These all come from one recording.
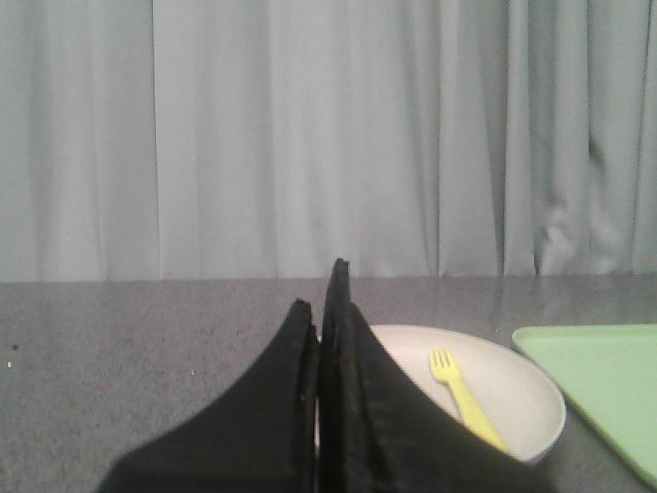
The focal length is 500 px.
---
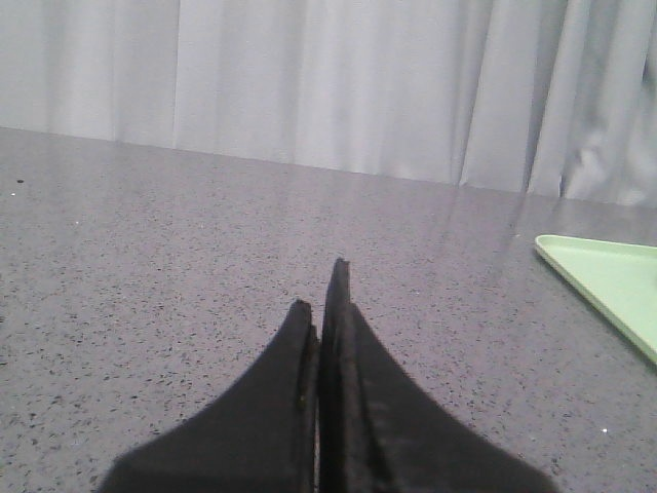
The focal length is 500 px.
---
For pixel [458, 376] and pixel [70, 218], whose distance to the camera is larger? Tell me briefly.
Pixel [70, 218] sits farther back.
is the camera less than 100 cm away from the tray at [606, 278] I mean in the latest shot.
yep
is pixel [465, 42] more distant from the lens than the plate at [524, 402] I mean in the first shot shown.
yep
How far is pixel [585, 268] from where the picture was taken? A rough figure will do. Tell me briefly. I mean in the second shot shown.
That's 49 cm.
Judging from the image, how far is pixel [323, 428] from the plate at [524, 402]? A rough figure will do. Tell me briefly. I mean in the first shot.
36 cm
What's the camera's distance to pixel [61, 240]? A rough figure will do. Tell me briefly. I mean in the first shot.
Pixel [61, 240] sits about 77 cm away.
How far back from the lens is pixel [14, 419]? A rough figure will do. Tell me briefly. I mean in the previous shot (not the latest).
I'd say 40 cm.
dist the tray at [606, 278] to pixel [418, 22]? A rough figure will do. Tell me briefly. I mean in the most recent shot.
43 cm or so.
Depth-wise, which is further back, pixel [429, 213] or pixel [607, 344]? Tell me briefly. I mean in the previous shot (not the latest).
Pixel [429, 213] is the farther one.
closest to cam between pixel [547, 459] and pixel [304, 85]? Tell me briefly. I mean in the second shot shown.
Should be pixel [547, 459].
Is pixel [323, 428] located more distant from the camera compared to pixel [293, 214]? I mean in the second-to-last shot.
nope
